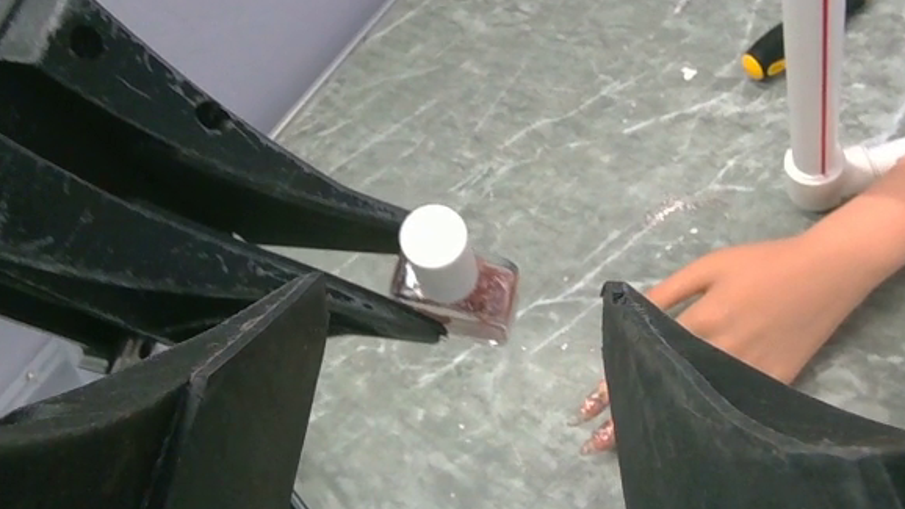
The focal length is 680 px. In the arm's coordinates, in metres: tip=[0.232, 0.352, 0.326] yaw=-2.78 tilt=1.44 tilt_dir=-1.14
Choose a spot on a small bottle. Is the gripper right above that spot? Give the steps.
Small bottle: pixel (457, 284)
Where the gripper would land: (700, 498)
Error right in the image ≈ -0.008 m
Error up in the image ≈ 0.010 m
Image right, in the arm's axes = (cos(yaw), sin(yaw)) = (cos(-2.78), sin(-2.78)) = (-0.935, -0.354)
Image up, in the arm's axes = (-sin(yaw), cos(yaw)) = (0.354, -0.935)
Move = error right * image right + error up * image up = -0.008 * (-0.935, -0.354) + 0.010 * (0.354, -0.935) = (0.011, -0.007) m
New position = tip + move = (0.232, 0.352) + (0.011, -0.007) = (0.243, 0.345) m
Length of the move = sqrt(0.011^2 + (-0.007)^2) = 0.013 m
Lined up (within 0.02 m)? 0.013 < 0.02, so yes
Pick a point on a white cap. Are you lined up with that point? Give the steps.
White cap: pixel (434, 234)
Where the gripper would land: (700, 498)
Error right in the image ≈ -0.006 m
Error up in the image ≈ 0.015 m
Image right, in the arm's axes = (cos(yaw), sin(yaw)) = (cos(-2.78), sin(-2.78)) = (-0.935, -0.354)
Image up, in the arm's axes = (-sin(yaw), cos(yaw)) = (0.354, -0.935)
Move = error right * image right + error up * image up = -0.006 * (-0.935, -0.354) + 0.015 * (0.354, -0.935) = (0.011, -0.012) m
New position = tip + move = (0.232, 0.352) + (0.011, -0.012) = (0.243, 0.340) m
Length of the move = sqrt(0.011^2 + (-0.012)^2) = 0.016 m
Lined up (within 0.02 m)? 0.016 < 0.02, so yes
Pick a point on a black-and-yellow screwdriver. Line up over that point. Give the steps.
Black-and-yellow screwdriver: pixel (763, 60)
Where the gripper would land: (700, 498)
Error right in the image ≈ 0.091 m
Error up in the image ≈ 0.281 m
Image right, in the arm's axes = (cos(yaw), sin(yaw)) = (cos(-2.78), sin(-2.78)) = (-0.935, -0.354)
Image up, in the arm's axes = (-sin(yaw), cos(yaw)) = (0.354, -0.935)
Move = error right * image right + error up * image up = 0.091 * (-0.935, -0.354) + 0.281 * (0.354, -0.935) = (0.014, -0.295) m
New position = tip + move = (0.232, 0.352) + (0.014, -0.295) = (0.246, 0.057) m
Length of the move = sqrt(0.014^2 + (-0.295)^2) = 0.295 m
Already lined up (within 0.02 m)? 0.295 >= 0.02, so no
